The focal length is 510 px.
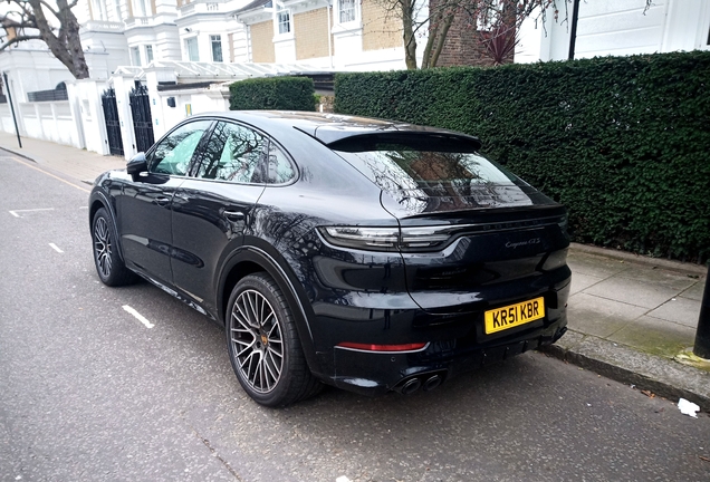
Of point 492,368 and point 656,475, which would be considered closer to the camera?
point 656,475

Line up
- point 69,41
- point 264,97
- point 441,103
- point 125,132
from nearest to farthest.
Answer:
point 441,103 < point 264,97 < point 125,132 < point 69,41

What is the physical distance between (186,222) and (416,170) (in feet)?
5.65

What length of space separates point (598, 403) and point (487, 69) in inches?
186

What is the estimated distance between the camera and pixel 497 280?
2717 millimetres

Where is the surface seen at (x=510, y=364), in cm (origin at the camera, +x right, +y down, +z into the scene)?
(114, 90, 373)

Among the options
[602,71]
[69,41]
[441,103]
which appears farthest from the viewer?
[69,41]

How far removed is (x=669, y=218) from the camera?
17.3ft

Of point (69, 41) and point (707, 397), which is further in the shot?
point (69, 41)

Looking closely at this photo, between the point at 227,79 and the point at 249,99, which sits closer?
the point at 249,99

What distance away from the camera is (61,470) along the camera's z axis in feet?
8.45

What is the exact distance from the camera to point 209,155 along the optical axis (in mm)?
3742

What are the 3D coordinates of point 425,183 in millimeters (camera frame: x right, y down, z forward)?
(396, -321, 2850)

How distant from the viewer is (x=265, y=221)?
293cm

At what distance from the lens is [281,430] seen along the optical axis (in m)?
2.91

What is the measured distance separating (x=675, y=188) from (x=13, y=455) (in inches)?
230

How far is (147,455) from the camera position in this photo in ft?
8.81

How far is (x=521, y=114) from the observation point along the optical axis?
6383 mm

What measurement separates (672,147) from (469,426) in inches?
152

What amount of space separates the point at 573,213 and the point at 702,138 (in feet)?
5.16

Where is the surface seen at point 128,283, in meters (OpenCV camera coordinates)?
(-2.35, 0.45, 5.31)

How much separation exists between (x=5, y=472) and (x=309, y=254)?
1.88m

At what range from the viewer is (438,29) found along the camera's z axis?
32.9 feet
